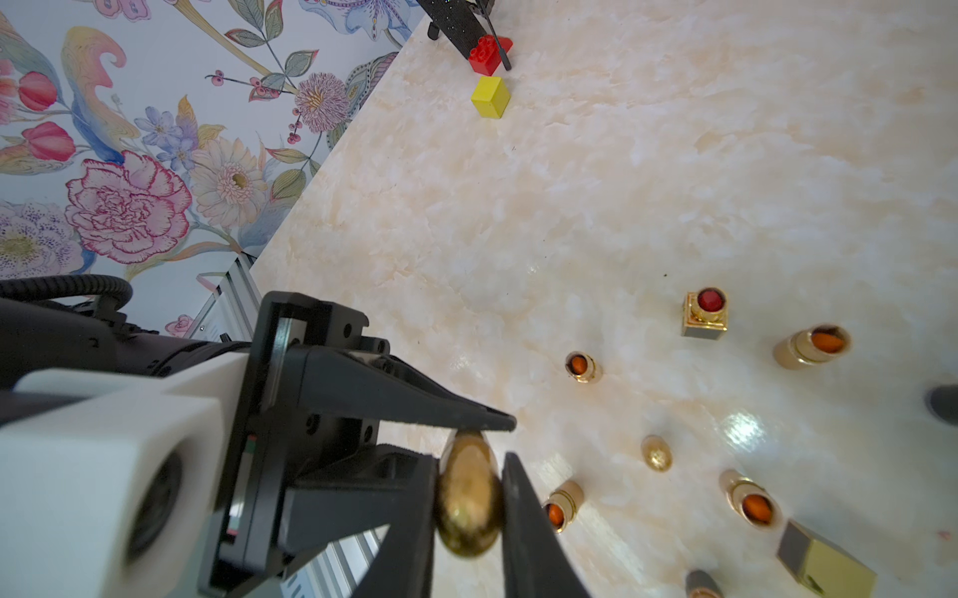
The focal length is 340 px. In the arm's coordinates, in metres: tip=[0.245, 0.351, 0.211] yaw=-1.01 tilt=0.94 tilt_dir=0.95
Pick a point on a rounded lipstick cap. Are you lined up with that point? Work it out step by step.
Rounded lipstick cap: pixel (470, 499)
Spot straight below the gripper: (470, 477)
Error right in the picture ~ 0.009 m
Error up in the picture ~ -0.002 m
Picture right, in the arm's axes = (cos(yaw), sin(yaw)) = (cos(-1.01), sin(-1.01)) = (0.532, -0.847)
Picture up, in the arm's axes = (-sin(yaw), cos(yaw)) = (0.847, 0.532)
Move = error right * picture right + error up * picture up = 0.009 * (0.532, -0.847) + (-0.002) * (0.847, 0.532) = (0.003, -0.009) m
New position = tip + move = (0.245, 0.351) + (0.003, -0.009) = (0.248, 0.342) m
Distance to move = sqrt(0.003**2 + (-0.009)**2) = 0.009 m
Lined up (within 0.02 m)? 0.009 < 0.02, so yes
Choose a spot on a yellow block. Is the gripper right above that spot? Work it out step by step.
Yellow block: pixel (490, 95)
Spot straight below the gripper: (470, 477)
Error right in the picture ~ -0.058 m (measured in the arm's xy plane; from this camera angle, the point appears right of the landing spot)
Error up in the picture ~ 0.335 m
Picture right, in the arm's axes = (cos(yaw), sin(yaw)) = (cos(-1.01), sin(-1.01)) = (0.532, -0.847)
Picture up, in the arm's axes = (-sin(yaw), cos(yaw)) = (0.847, 0.532)
Move = error right * picture right + error up * picture up = -0.058 * (0.532, -0.847) + 0.335 * (0.847, 0.532) = (0.253, 0.227) m
New position = tip + move = (0.245, 0.351) + (0.253, 0.227) = (0.498, 0.578) m
Distance to move = sqrt(0.253**2 + 0.227**2) = 0.340 m
Lined up (within 0.02 m)? 0.340 >= 0.02, so no
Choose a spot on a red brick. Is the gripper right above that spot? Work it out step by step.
Red brick: pixel (487, 51)
Spot straight below the gripper: (470, 477)
Error right in the picture ~ -0.062 m (measured in the arm's xy plane; from this camera angle, the point appears right of the landing spot)
Error up in the picture ~ 0.412 m
Picture right, in the arm's axes = (cos(yaw), sin(yaw)) = (cos(-1.01), sin(-1.01)) = (0.532, -0.847)
Picture up, in the arm's axes = (-sin(yaw), cos(yaw)) = (0.847, 0.532)
Move = error right * picture right + error up * picture up = -0.062 * (0.532, -0.847) + 0.412 * (0.847, 0.532) = (0.316, 0.272) m
New position = tip + move = (0.245, 0.351) + (0.316, 0.272) = (0.561, 0.623) m
Distance to move = sqrt(0.316**2 + 0.272**2) = 0.417 m
Lined up (within 0.02 m)? 0.417 >= 0.02, so no
